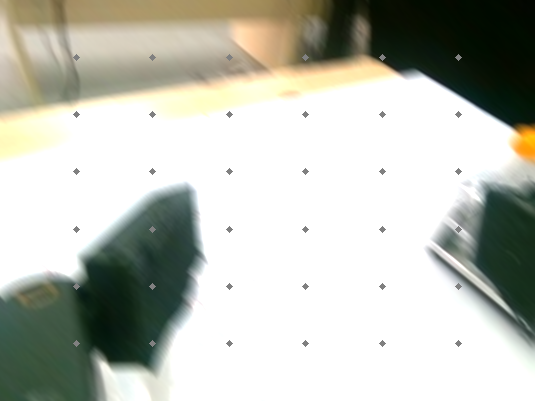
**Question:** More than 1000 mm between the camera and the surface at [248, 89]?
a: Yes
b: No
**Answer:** b

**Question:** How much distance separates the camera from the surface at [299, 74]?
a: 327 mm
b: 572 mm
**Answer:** b

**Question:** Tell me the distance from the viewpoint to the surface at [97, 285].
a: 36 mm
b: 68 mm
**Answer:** b

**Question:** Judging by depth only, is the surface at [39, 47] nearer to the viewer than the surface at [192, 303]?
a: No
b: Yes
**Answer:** a

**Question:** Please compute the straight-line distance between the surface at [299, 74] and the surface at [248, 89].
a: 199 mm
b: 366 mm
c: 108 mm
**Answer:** c

